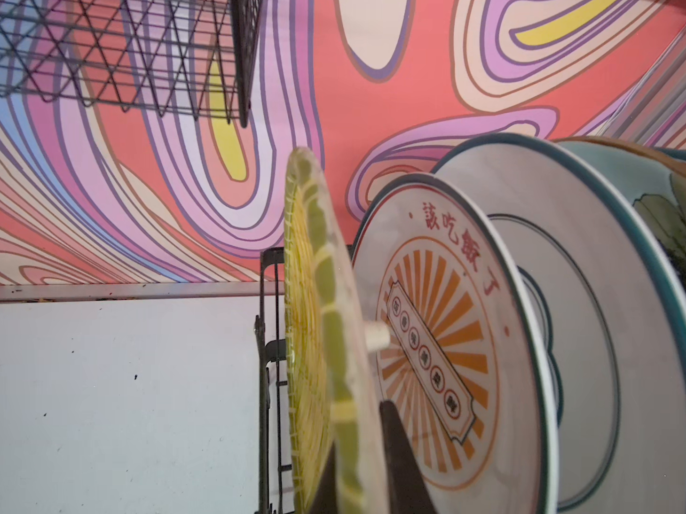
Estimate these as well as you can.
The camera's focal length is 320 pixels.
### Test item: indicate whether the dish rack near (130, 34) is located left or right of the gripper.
Should be left.

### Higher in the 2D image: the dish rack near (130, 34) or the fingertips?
In the 2D image, the dish rack near (130, 34) appears higher than the fingertips.

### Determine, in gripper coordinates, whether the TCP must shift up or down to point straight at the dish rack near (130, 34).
Move up.

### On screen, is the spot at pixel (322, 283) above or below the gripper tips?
In the shot, the spot at pixel (322, 283) is above the gripper tips.

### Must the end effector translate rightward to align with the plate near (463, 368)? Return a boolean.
true

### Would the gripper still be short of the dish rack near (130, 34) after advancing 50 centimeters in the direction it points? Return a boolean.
false

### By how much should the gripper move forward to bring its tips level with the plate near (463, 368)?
The plate near (463, 368): 33 millimeters.

